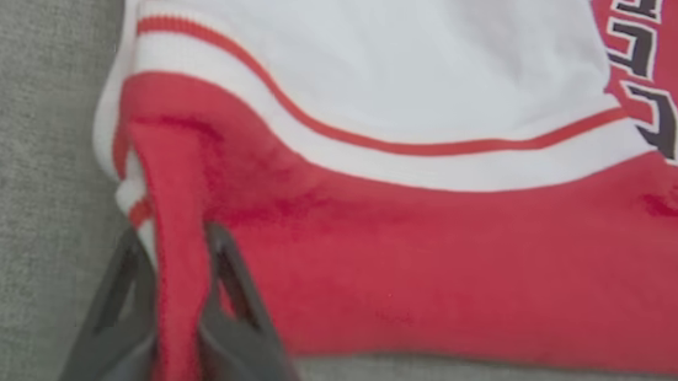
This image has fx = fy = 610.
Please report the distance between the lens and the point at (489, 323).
0.155m

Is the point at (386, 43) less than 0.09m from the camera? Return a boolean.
false

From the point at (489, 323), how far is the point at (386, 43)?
0.076m

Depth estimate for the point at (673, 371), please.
0.187m

